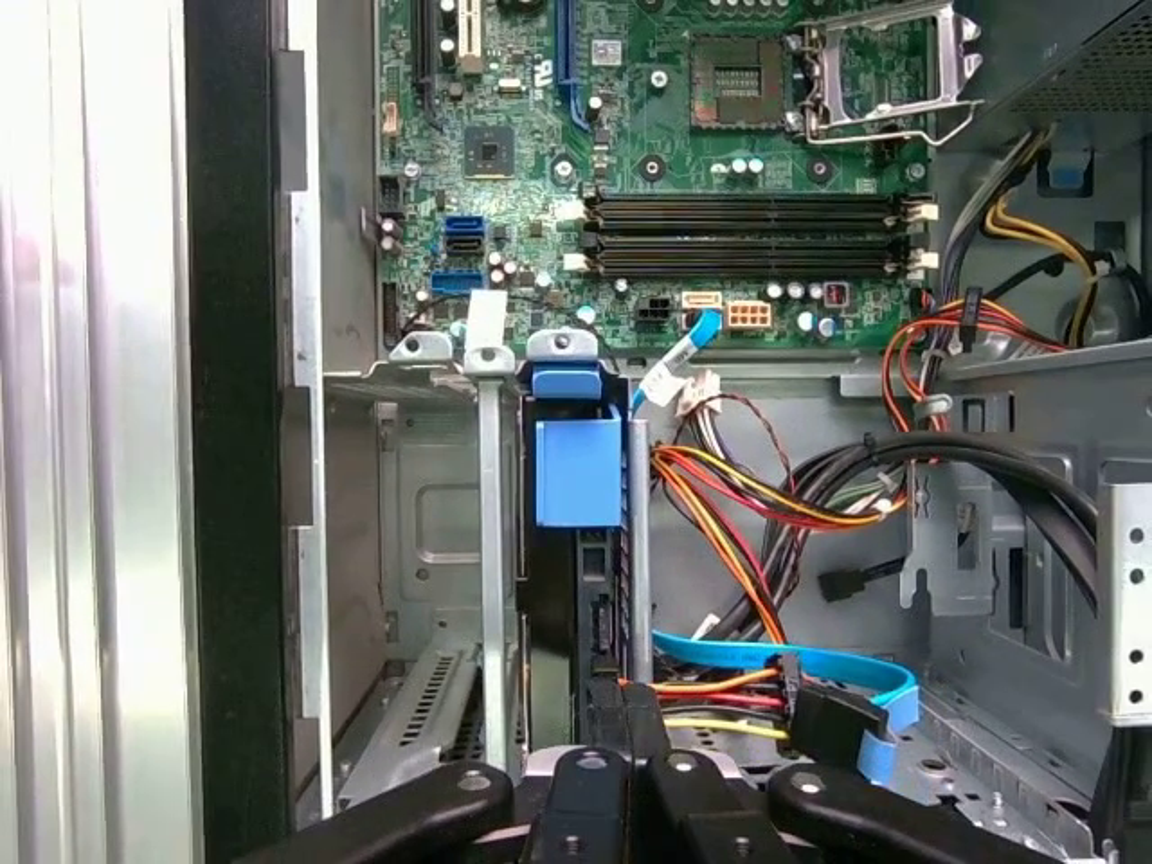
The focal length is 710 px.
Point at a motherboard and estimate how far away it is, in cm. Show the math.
Pixel: (598, 161)
Opposite edges: (380, 176), (926, 176)
Size in the image = 926 - 380 = 546 px
Actual size ≈ 24.3 cm
Depth = focal length * actual size / size in the image = 710 * 24.3 / 546 = 31.6 cm
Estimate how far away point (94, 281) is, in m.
0.33
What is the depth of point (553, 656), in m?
0.18
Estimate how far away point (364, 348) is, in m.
0.30
